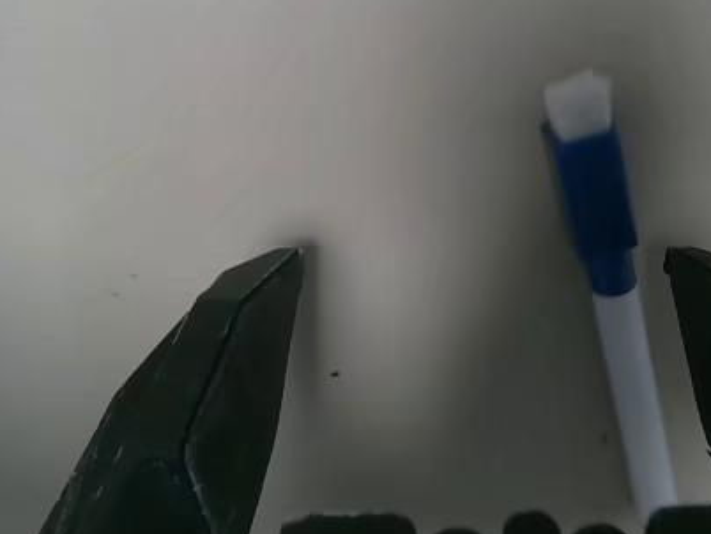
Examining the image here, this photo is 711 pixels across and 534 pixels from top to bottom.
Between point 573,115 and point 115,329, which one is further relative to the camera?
point 115,329

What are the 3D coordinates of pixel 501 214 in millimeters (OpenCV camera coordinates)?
(28, -10, 131)

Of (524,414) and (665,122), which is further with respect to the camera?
(524,414)

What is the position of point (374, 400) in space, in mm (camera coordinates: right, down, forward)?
(4, 29, 153)

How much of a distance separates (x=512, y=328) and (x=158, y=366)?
0.078 metres

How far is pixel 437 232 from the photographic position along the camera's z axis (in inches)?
5.24

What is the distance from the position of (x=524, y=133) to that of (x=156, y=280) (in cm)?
7.5

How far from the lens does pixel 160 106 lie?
0.122 metres

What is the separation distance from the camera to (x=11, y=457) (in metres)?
0.160

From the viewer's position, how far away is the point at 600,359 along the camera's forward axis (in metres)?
0.147

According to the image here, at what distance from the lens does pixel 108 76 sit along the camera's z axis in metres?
0.120

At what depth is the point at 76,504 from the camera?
0.244 feet

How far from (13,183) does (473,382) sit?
0.320ft

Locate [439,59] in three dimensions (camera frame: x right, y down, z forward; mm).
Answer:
(15, -36, 117)

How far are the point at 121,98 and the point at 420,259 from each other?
0.061 metres

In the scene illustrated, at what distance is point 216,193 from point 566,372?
0.269ft

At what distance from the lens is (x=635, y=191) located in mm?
128

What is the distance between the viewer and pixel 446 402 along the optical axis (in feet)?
0.502

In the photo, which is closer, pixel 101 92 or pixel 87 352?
pixel 101 92

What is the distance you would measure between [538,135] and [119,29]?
0.074 metres

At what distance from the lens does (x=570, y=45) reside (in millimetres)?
115
